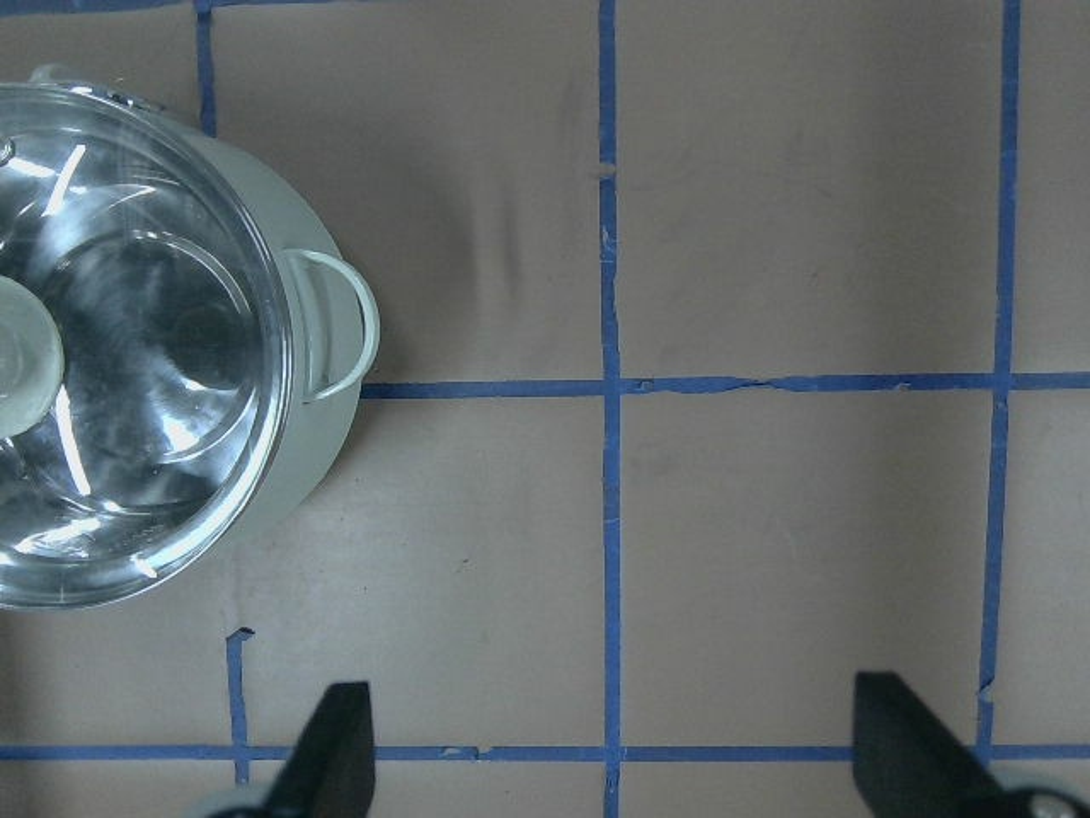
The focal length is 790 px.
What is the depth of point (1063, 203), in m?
0.462
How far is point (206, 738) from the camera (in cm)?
52.0
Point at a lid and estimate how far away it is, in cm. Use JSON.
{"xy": [145, 328], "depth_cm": 45.0}
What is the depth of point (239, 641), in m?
0.512
